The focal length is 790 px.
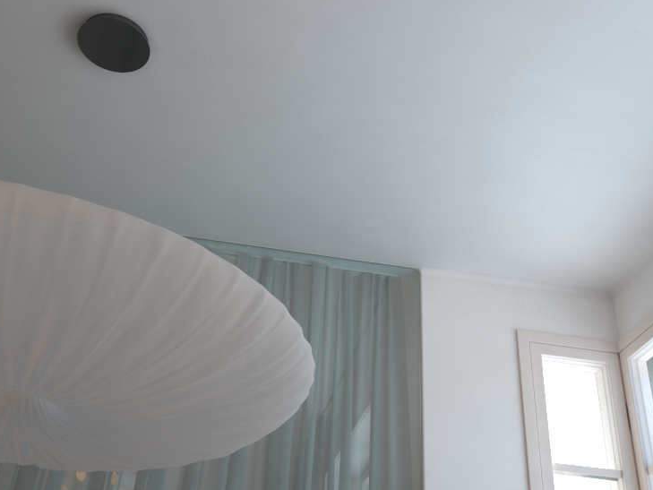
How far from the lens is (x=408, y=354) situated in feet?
11.5

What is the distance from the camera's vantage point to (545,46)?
2.60 meters

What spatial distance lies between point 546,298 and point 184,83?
203cm

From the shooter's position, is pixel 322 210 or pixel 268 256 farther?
pixel 268 256

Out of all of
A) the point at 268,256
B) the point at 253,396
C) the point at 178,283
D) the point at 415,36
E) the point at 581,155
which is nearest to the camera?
the point at 178,283

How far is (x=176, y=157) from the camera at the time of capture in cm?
316

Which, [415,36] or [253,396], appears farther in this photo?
[415,36]

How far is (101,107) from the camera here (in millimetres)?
2937

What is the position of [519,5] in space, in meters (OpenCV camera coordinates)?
(0.59, -0.73, 2.47)

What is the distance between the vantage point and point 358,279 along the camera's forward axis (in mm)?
3683

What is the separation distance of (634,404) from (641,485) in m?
0.35

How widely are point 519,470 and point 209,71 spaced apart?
80.7 inches

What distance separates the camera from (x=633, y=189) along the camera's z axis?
320 cm

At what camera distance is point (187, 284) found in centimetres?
155

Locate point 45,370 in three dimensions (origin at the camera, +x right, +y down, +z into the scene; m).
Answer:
(-0.60, 0.27, 1.65)

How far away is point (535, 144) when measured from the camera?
118 inches

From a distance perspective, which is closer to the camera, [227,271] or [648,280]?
[227,271]

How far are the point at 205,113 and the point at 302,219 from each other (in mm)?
744

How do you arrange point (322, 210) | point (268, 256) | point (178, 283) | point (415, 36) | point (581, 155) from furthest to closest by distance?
point (268, 256)
point (322, 210)
point (581, 155)
point (415, 36)
point (178, 283)

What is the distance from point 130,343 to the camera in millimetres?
1604

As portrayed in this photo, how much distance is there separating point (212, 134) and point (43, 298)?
5.36 ft

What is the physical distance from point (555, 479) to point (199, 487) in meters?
28.7

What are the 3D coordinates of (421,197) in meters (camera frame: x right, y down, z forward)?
(0.39, -0.20, 3.31)
